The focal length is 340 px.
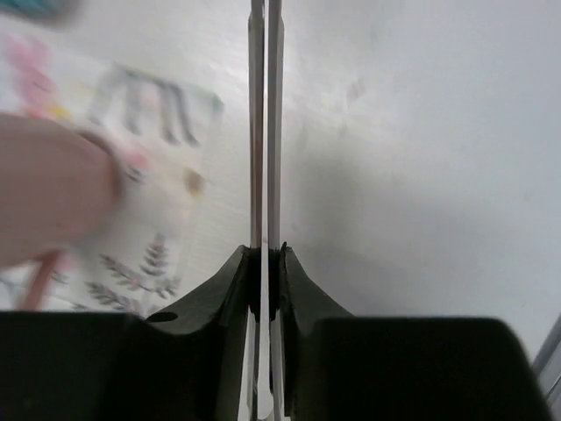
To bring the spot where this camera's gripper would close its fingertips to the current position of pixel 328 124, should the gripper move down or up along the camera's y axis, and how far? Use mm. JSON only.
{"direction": "up", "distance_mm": 73}

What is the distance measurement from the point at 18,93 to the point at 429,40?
10.47 inches

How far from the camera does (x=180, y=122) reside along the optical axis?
0.221 meters

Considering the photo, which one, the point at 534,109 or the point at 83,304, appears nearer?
the point at 534,109

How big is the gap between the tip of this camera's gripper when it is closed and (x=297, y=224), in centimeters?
7.8

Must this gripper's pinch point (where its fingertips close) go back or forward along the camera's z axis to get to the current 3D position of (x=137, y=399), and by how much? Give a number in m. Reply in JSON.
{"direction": "back", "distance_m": 0.112}

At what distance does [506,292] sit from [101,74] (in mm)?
296

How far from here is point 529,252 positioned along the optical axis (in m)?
0.210

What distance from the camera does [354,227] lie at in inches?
8.68

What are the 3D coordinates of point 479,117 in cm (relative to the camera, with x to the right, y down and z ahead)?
(11.7, -5.7, 19.9)

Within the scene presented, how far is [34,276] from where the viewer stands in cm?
20.4

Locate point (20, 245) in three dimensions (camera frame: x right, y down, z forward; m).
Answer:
(-0.123, 0.014, 0.160)

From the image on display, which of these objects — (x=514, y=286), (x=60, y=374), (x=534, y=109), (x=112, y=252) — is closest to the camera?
(x=60, y=374)

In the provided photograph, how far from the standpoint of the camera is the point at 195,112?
0.717 ft

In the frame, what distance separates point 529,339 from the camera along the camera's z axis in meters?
0.222

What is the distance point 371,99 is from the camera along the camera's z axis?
0.204 metres

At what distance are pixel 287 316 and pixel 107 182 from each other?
18.6cm

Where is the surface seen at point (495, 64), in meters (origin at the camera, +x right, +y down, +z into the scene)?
(0.122, -0.086, 0.193)

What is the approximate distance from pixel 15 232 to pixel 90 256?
0.328 ft

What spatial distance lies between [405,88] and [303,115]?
62mm

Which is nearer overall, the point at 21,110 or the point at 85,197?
the point at 85,197

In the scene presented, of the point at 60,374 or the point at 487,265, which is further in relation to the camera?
the point at 487,265

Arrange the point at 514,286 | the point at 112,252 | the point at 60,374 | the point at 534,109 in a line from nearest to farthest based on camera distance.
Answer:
the point at 60,374
the point at 534,109
the point at 514,286
the point at 112,252

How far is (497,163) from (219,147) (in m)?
0.170

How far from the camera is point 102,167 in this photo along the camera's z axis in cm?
21.6

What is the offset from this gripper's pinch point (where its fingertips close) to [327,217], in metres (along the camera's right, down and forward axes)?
(0.036, -0.015, 0.072)

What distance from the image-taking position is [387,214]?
216 millimetres
